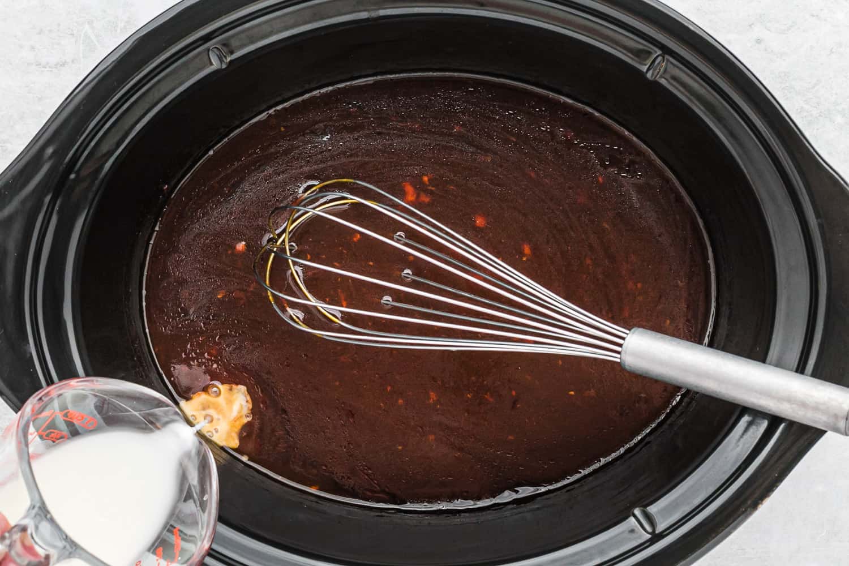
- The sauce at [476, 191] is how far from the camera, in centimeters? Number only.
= 44.4
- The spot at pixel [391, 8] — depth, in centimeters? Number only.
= 40.8
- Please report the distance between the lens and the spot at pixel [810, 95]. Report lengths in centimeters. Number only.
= 42.6
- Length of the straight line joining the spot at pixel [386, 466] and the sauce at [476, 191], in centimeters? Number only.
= 13.2
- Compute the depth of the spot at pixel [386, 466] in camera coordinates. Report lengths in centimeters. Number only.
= 44.1
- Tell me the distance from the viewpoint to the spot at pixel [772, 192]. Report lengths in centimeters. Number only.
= 39.3
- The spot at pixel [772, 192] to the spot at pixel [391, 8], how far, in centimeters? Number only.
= 17.4
